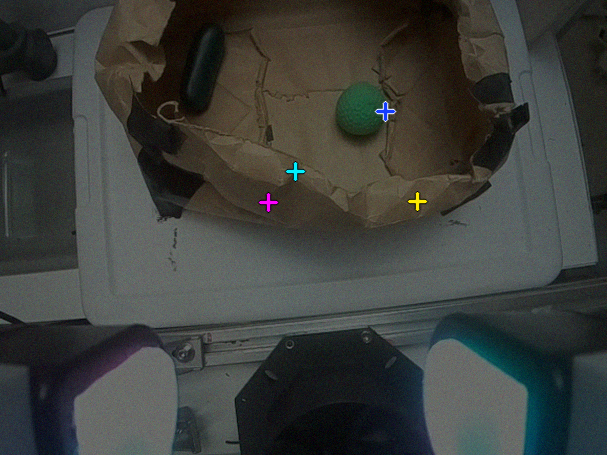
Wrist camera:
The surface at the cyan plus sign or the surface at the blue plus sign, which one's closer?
The surface at the cyan plus sign is closer.
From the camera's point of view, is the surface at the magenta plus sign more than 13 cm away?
Yes
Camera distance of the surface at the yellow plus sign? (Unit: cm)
Its depth is about 21.1 cm.
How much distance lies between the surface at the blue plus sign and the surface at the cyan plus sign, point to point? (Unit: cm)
It's about 14.6 cm.
